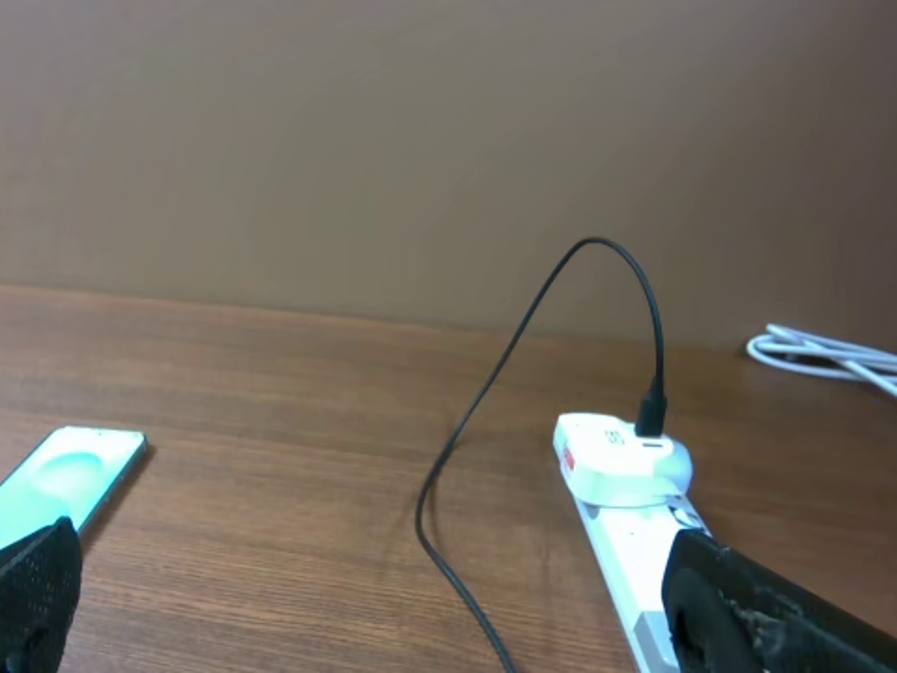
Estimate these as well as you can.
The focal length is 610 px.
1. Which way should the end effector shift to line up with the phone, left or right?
left
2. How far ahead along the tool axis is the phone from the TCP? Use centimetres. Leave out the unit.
22.8
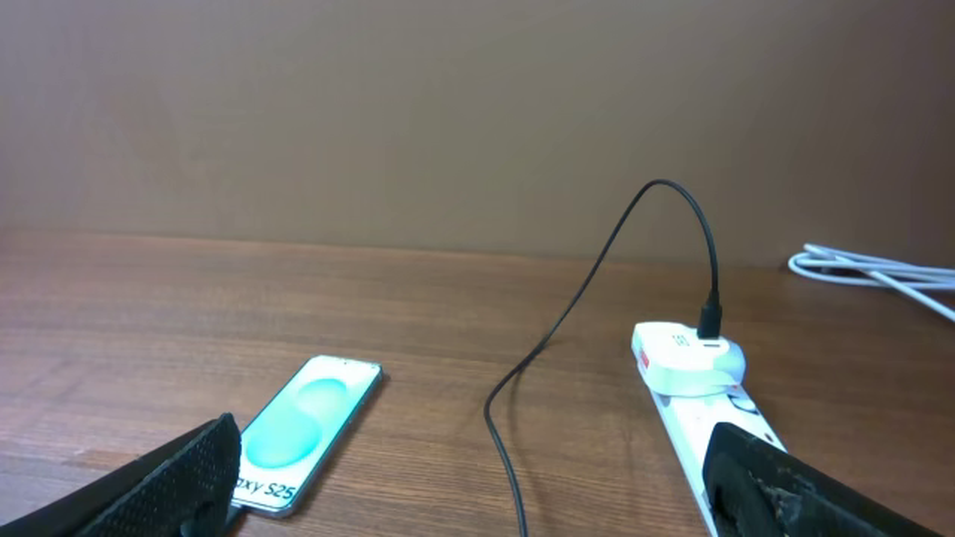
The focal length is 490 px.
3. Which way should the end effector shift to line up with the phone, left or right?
left
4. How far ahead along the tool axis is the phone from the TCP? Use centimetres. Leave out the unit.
18.7
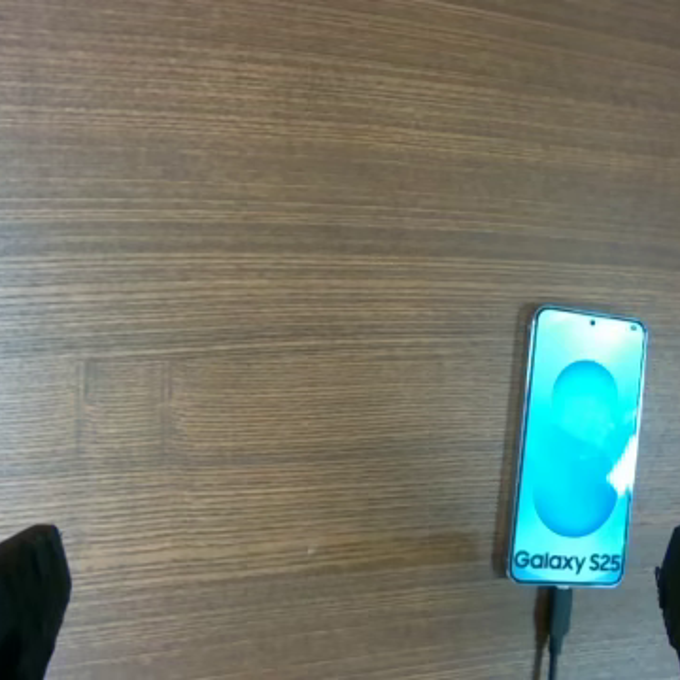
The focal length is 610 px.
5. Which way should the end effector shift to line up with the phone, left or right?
right
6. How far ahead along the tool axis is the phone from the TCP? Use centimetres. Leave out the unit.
19.3
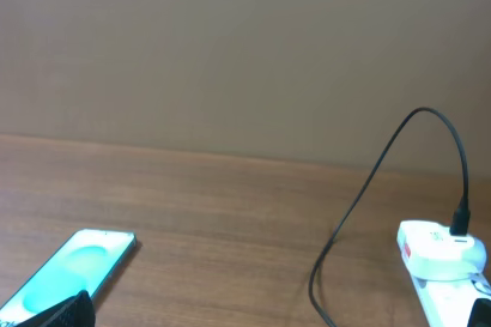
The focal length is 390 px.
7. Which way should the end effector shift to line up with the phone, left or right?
left
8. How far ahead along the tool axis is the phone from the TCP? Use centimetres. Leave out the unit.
24.0
